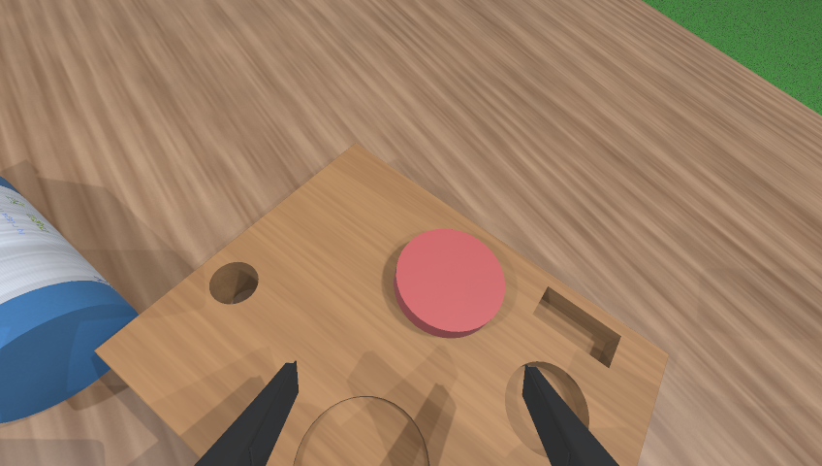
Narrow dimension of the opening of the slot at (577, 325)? Approximately 1.9 cm.
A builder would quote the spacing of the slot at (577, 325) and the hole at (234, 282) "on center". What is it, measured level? Approximately 16.3 cm.
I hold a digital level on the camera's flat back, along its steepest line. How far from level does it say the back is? Approximately 32°.
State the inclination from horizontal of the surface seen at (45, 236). Approximately 64°.
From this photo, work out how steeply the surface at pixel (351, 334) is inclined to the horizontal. Approximately 0°.
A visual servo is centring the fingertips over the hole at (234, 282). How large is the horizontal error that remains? Approximately 8.7 cm.
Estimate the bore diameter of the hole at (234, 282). Approximately 2.1 cm.
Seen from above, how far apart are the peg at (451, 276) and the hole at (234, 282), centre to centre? Approximately 9.8 cm.
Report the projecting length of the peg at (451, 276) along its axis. Approximately 1.1 cm.
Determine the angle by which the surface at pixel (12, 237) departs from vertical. Approximately 49°.
